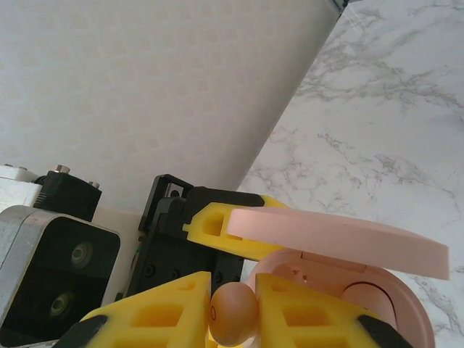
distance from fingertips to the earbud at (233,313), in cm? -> 1.1
